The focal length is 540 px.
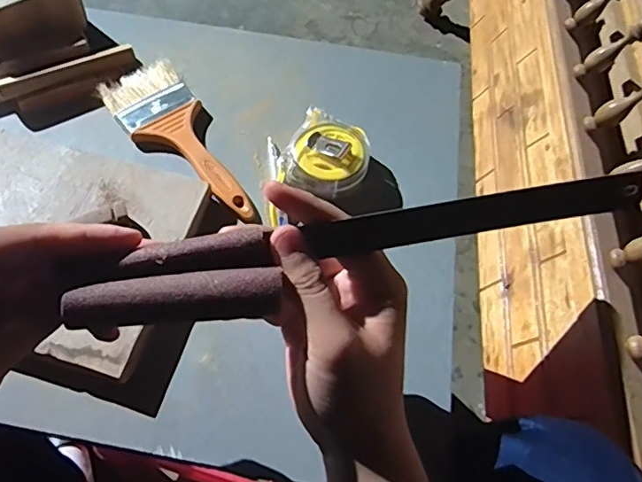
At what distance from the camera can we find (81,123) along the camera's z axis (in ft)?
1.53

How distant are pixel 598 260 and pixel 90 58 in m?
0.59

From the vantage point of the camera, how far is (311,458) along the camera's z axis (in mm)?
336

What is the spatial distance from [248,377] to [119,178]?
18.4cm

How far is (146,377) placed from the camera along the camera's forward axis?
0.35 meters

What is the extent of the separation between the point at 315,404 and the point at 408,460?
62 millimetres

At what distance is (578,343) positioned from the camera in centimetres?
61.2

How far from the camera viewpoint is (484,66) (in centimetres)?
99.4

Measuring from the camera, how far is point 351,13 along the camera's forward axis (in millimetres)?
1393

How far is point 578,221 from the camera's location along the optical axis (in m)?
0.67

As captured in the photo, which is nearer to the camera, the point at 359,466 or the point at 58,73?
the point at 359,466

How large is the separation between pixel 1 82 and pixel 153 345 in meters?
0.28

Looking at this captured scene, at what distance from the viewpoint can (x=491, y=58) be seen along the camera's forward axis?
98.3 centimetres

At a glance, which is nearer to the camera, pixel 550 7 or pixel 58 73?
pixel 58 73

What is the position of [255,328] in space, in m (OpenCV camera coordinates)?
(-0.046, 0.061, 0.374)

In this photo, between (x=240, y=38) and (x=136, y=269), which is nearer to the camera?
(x=136, y=269)

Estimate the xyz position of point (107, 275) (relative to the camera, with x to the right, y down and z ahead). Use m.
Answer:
(-0.102, 0.016, 0.252)

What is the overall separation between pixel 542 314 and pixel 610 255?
0.10 metres

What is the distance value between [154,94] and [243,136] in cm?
8.8

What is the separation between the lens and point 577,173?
2.355 ft

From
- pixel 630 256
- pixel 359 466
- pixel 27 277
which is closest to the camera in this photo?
pixel 27 277

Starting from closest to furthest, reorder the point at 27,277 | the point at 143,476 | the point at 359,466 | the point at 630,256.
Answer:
1. the point at 27,277
2. the point at 359,466
3. the point at 630,256
4. the point at 143,476

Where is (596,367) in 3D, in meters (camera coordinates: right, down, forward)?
(0.293, 0.134, 0.583)
